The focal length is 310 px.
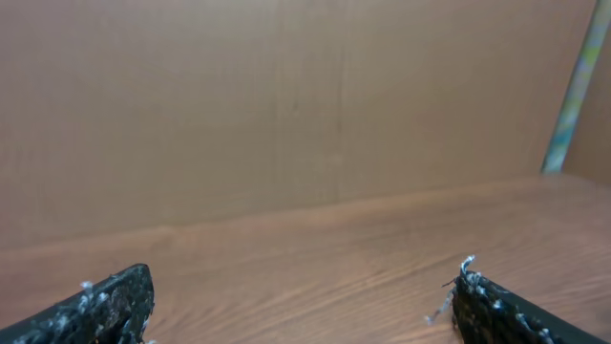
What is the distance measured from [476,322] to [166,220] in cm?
64.3

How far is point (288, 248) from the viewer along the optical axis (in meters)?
0.563

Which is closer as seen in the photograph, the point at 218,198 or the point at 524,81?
the point at 218,198

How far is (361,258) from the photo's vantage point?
1.759 feet

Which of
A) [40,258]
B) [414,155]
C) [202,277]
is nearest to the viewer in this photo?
[202,277]

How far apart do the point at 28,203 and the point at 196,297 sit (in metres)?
0.371

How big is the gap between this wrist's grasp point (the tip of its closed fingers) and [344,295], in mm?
390

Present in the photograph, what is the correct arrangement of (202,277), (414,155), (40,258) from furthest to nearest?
(414,155) → (40,258) → (202,277)

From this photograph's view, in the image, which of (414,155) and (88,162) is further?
(414,155)

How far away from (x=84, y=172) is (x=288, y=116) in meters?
0.393

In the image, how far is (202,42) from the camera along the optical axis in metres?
0.553

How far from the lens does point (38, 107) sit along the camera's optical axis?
1.666ft

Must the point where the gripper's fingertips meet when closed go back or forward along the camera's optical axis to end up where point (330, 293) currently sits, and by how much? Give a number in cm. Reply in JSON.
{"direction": "forward", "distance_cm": 36.1}

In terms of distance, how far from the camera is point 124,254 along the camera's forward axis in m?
0.542

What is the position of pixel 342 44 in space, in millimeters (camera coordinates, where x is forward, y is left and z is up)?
(631, -73, 261)

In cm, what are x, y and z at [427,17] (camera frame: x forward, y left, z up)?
(66.8, -26.2, 33.6)

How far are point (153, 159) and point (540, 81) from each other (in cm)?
97.8

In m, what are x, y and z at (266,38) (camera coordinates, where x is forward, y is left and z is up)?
(0.584, 0.075, 0.252)

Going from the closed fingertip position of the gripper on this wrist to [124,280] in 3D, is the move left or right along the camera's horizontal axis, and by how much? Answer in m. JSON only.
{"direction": "left", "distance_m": 0.047}

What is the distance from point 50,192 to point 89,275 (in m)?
0.181

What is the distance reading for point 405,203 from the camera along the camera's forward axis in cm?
73.8

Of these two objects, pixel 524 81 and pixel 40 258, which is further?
pixel 524 81

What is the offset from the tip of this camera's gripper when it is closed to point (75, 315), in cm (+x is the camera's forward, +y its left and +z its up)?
(-3.1, 4.7, 0.4)

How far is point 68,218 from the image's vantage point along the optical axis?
1.877 feet

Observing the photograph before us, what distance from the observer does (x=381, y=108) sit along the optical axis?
70.5 centimetres

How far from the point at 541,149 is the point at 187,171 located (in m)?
0.981

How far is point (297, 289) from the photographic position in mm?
465
